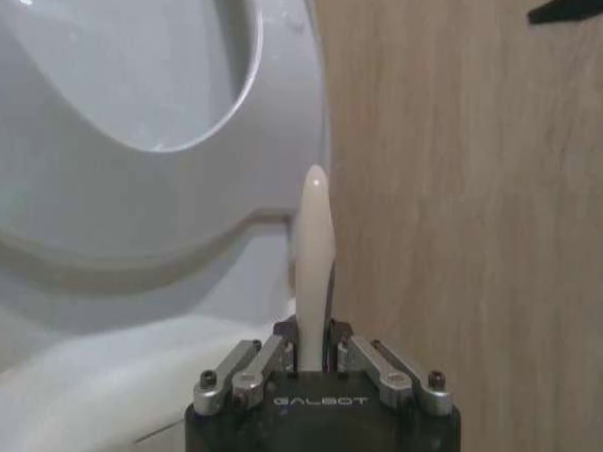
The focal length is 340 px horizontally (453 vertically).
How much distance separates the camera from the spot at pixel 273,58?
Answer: Roughly 0.316 metres
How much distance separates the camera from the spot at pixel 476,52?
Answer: Roughly 0.546 metres
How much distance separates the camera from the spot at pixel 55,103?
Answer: Roughly 0.201 metres
